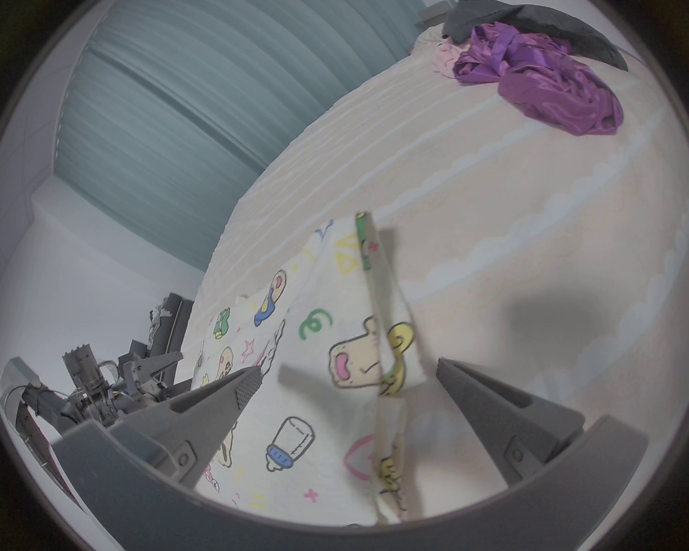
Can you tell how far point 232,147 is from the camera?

108.6 cm

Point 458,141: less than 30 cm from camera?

Yes

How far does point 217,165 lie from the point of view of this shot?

115.6 cm

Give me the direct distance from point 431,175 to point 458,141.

5.3 cm

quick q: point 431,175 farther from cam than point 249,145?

No

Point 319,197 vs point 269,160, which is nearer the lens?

Point 319,197

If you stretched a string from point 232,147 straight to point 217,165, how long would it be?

20.0 cm

